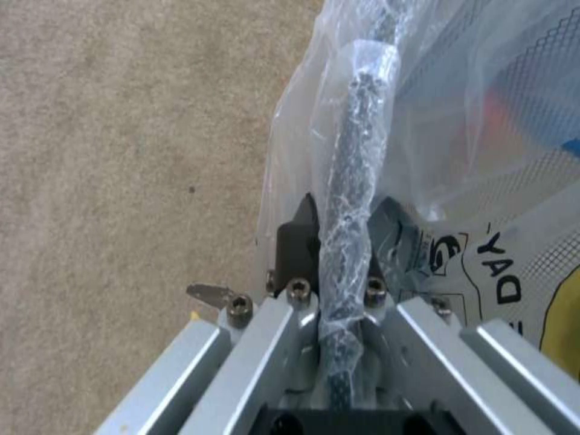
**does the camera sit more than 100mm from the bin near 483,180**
yes

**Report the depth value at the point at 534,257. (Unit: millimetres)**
208mm

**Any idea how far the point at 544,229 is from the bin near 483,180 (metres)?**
0.046m

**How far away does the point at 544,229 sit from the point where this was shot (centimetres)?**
20.6cm

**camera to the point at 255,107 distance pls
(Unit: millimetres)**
326mm

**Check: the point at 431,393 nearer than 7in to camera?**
yes

